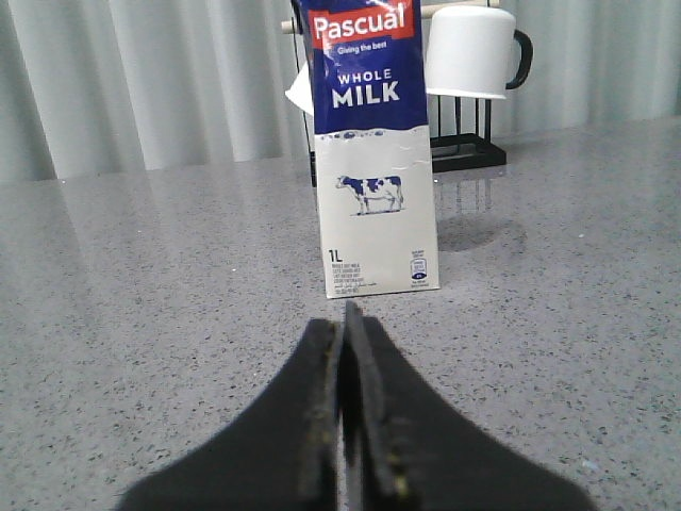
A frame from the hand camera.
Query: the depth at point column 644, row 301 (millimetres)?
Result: 302 millimetres
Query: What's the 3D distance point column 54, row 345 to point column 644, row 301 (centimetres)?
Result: 35.2 centimetres
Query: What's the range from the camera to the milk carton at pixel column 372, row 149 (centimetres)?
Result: 29.9 centimetres
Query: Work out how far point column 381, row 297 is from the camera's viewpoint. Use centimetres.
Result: 33.7 centimetres
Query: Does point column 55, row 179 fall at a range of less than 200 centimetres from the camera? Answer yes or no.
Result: yes
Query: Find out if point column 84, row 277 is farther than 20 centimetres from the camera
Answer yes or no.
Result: yes
